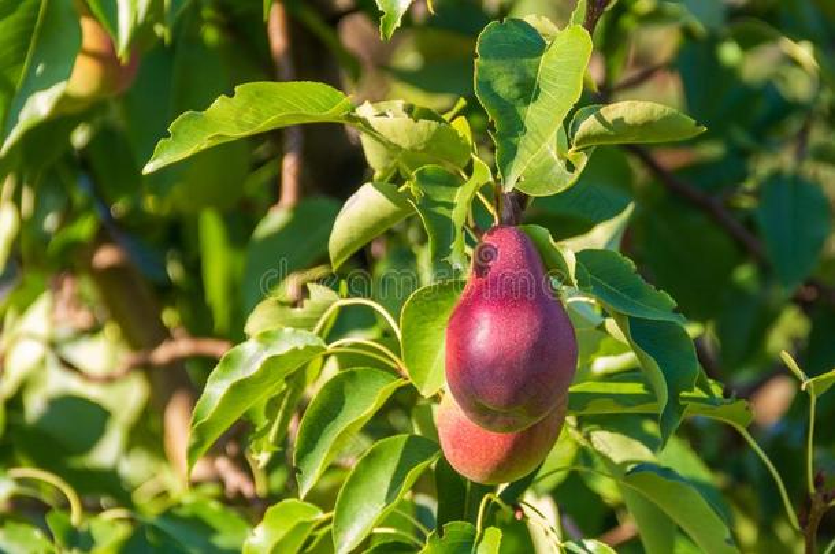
Could you figure out which of the unripe pear at pixel (509,338) and the stem at pixel (772,473) is farther away? -> It would be the stem.
The unripe pear at pixel (509,338): how long? -> It measures roughly 8.6 centimeters.
Is the breadth of the unripe pear at pixel (509,338) smaller than 8.7 centimeters? (yes/no) -> Yes.
Along whichever side is longest, how long is the leaf at pixel (249,116)? -> 9.2 centimeters.
